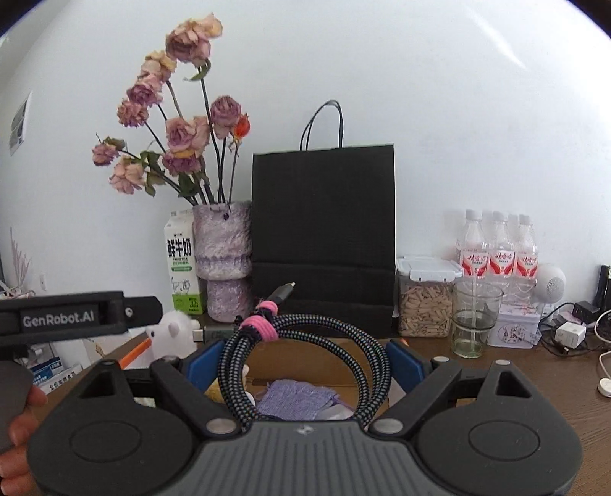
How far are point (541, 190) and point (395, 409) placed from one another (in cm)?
62.6

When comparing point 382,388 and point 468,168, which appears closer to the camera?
point 382,388

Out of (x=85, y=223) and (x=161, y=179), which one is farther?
(x=85, y=223)

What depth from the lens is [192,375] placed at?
0.097 meters

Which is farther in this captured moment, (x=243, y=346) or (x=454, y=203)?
(x=454, y=203)

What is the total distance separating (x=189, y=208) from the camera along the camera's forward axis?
0.647 metres

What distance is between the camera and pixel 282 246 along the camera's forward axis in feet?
1.615

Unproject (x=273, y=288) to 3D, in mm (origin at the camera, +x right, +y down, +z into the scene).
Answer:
(-59, 23, 512)

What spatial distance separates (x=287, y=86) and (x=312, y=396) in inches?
22.94

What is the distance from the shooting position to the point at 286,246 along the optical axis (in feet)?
1.608

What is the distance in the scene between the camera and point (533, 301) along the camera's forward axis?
0.439 meters

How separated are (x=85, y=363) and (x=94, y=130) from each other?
1.067 meters

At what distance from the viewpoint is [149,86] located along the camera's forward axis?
1.071 ft

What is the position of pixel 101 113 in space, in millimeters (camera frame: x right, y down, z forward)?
(-696, -552, 653)

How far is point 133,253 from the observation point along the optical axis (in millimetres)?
739

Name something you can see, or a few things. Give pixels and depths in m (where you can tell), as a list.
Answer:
- glass [474, 321]
- open cardboard box [306, 363]: 0.346 m
- purple knitted cloth [294, 397]: 0.310 m
- pink tie [262, 328]

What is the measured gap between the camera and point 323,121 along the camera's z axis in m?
0.501

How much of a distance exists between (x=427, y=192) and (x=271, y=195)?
295 mm
